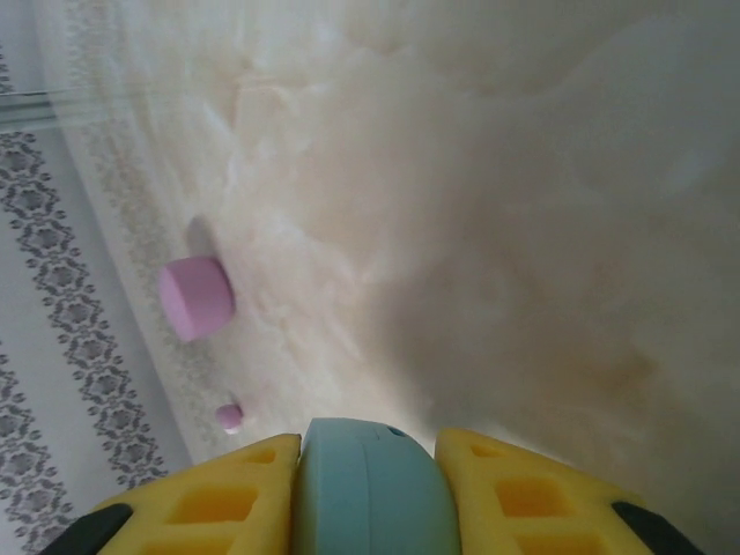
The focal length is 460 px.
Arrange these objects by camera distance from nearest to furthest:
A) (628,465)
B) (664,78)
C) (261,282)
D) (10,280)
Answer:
(664,78), (628,465), (261,282), (10,280)

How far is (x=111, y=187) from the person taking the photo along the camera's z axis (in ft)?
1.449

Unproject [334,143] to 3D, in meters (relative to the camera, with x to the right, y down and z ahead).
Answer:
(-0.009, -0.035, 0.114)

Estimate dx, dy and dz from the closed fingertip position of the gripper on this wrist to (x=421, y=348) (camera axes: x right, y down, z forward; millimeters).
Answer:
(12, -19, 19)

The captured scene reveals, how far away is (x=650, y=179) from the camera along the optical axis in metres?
0.059

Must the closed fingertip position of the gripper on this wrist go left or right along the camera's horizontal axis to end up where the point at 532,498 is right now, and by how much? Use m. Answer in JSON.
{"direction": "right", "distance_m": 0.025}

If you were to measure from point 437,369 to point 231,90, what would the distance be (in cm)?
11.3

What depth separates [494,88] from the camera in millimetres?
73

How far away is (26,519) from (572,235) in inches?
33.64

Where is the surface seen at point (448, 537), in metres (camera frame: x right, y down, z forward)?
(0.012, 0.038, 0.068)

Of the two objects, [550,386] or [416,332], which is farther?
[416,332]

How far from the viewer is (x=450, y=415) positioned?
0.112 metres

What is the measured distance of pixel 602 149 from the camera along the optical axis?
2.46 inches

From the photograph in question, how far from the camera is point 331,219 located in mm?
127

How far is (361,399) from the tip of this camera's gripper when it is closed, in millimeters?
56

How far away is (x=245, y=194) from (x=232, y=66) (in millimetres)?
45

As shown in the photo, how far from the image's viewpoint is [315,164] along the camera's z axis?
12.4cm

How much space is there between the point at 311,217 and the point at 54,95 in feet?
2.005

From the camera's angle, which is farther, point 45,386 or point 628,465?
point 45,386

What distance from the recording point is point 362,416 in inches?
6.01

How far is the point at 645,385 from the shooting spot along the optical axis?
0.226 feet

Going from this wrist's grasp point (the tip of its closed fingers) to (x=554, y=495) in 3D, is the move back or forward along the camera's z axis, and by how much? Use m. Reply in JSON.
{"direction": "back", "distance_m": 0.024}

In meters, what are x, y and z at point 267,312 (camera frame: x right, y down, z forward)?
(-0.044, 0.013, 0.194)

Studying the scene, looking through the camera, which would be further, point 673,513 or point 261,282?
point 261,282

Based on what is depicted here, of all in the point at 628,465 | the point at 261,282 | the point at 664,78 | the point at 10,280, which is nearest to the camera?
the point at 664,78

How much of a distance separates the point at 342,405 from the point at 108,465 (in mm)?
716

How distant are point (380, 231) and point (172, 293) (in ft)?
0.487
